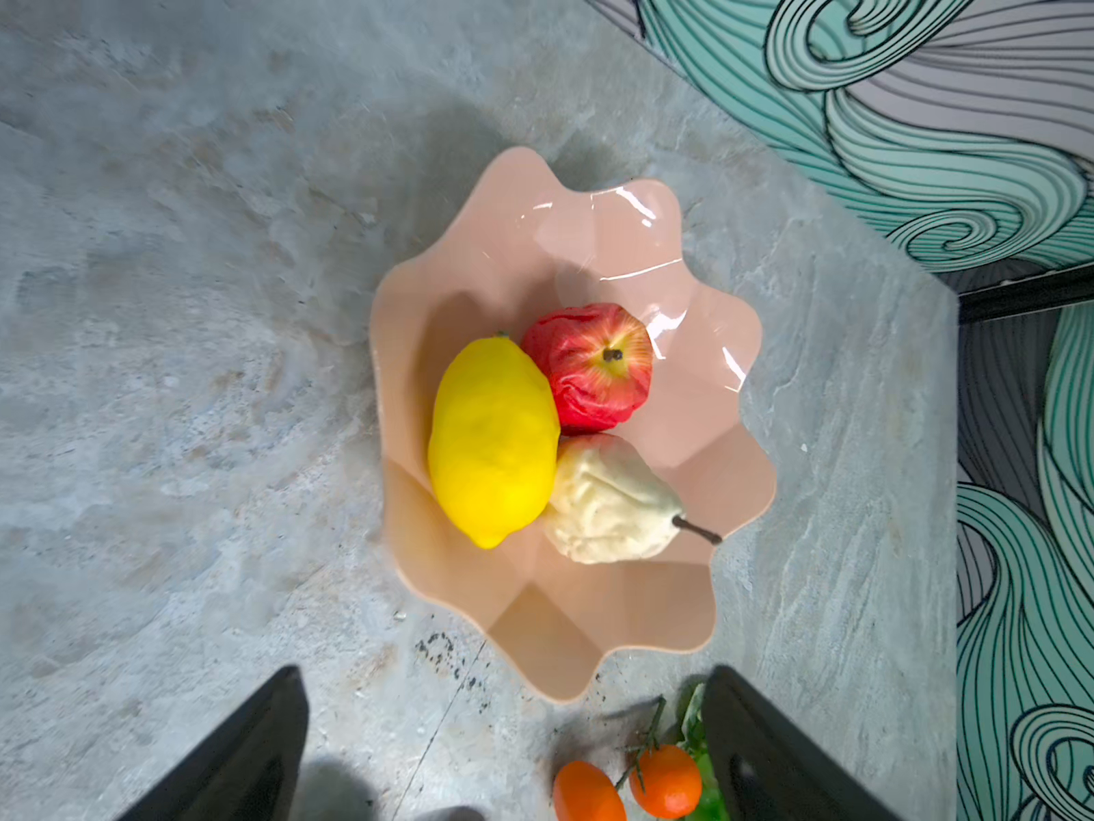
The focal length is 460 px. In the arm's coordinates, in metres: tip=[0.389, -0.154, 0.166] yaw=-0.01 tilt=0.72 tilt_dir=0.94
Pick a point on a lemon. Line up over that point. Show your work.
Lemon: pixel (494, 442)
Spot straight below the gripper: (359, 559)
Error right in the image ≈ 0.038 m
Error up in the image ≈ 0.052 m
Image right, in the arm's axes = (cos(yaw), sin(yaw)) = (cos(-0.01), sin(-0.01)) = (1.000, -0.010)
Image up, in the arm's axes = (-sin(yaw), cos(yaw)) = (0.010, 1.000)
Move = error right × image right + error up × image up = 0.038 × (1.000, -0.010) + 0.052 × (0.010, 1.000) = (0.039, 0.052) m
Goal = tip + move = (0.389, -0.154) + (0.039, 0.052) = (0.428, -0.102) m
Length of the move = √(0.039² + 0.052²) = 0.065 m
Already lined up (within 0.02 m)? 0.065 ≥ 0.02, so no
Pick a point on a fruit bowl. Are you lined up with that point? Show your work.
Fruit bowl: pixel (539, 246)
Spot straight below the gripper: (359, 559)
Error right in the image ≈ 0.086 m
Error up in the image ≈ 0.159 m
Image right, in the arm's axes = (cos(yaw), sin(yaw)) = (cos(-0.01), sin(-0.01)) = (1.000, -0.010)
Image up, in the arm's axes = (-sin(yaw), cos(yaw)) = (0.010, 1.000)
Move = error right × image right + error up × image up = 0.086 × (1.000, -0.010) + 0.159 × (0.010, 1.000) = (0.088, 0.158) m
Goal = tip + move = (0.389, -0.154) + (0.088, 0.158) = (0.477, 0.004) m
Length of the move = √(0.088² + 0.158²) = 0.181 m
Lined up (within 0.02 m)? 0.181 ≥ 0.02, so no
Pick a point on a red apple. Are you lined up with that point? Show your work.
Red apple: pixel (589, 346)
Spot straight below the gripper: (359, 559)
Error right in the image ≈ 0.095 m
Error up in the image ≈ 0.099 m
Image right, in the arm's axes = (cos(yaw), sin(yaw)) = (cos(-0.01), sin(-0.01)) = (1.000, -0.010)
Image up, in the arm's axes = (-sin(yaw), cos(yaw)) = (0.010, 1.000)
Move = error right × image right + error up × image up = 0.095 × (1.000, -0.010) + 0.099 × (0.010, 1.000) = (0.096, 0.098) m
Goal = tip + move = (0.389, -0.154) + (0.096, 0.098) = (0.485, -0.056) m
Length of the move = √(0.096² + 0.098²) = 0.137 m
Lined up (within 0.02 m)? 0.137 ≥ 0.02, so no
